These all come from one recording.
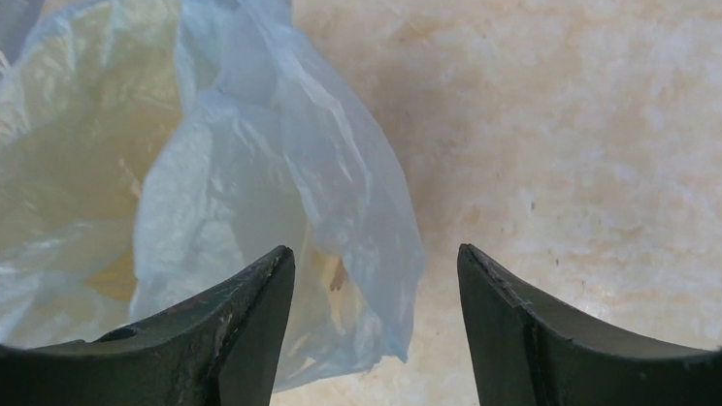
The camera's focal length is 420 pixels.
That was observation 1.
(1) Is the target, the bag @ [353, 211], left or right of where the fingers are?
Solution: left
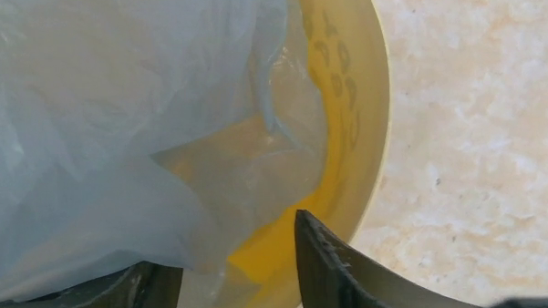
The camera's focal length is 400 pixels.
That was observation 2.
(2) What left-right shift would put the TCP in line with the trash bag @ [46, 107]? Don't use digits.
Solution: sixty-four millimetres to the left
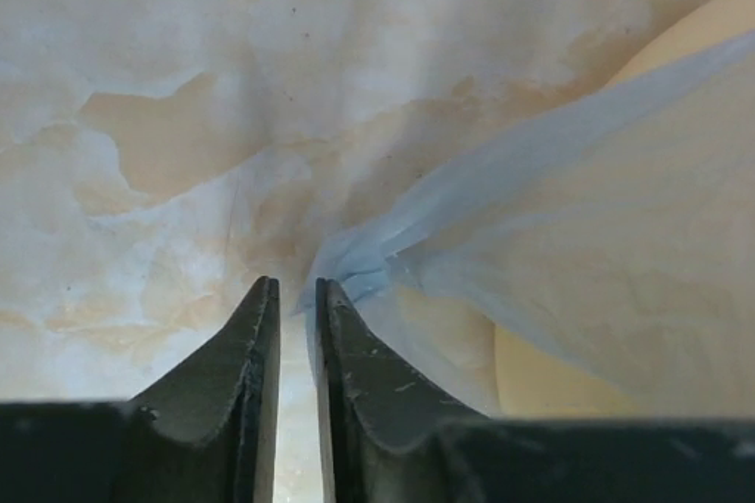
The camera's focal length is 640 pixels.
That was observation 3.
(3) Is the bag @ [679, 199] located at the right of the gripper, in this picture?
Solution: yep
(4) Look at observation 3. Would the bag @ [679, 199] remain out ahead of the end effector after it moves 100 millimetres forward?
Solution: nope
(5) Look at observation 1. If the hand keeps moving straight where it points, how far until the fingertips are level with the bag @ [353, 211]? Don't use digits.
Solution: thirty-six millimetres
